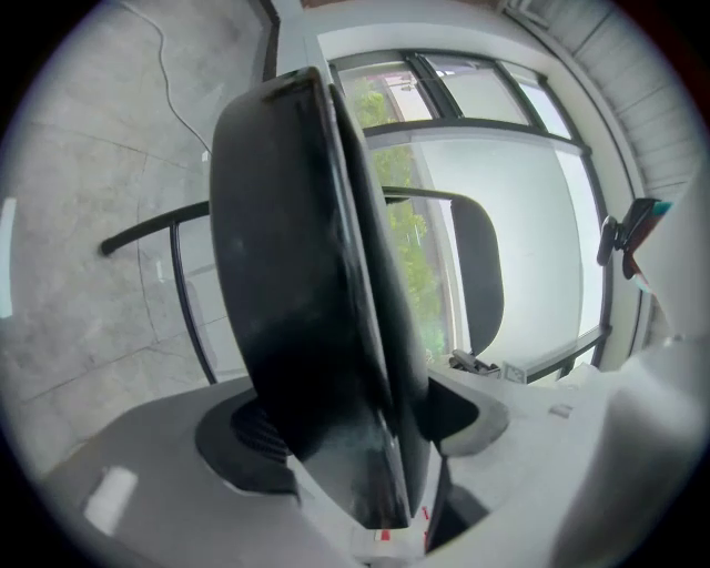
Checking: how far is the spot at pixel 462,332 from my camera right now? Approximately 87.5 centimetres
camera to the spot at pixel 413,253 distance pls Approximately 90.2 centimetres
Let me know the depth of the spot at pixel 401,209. Approximately 87.9 centimetres
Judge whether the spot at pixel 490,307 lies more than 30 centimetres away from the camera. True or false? True
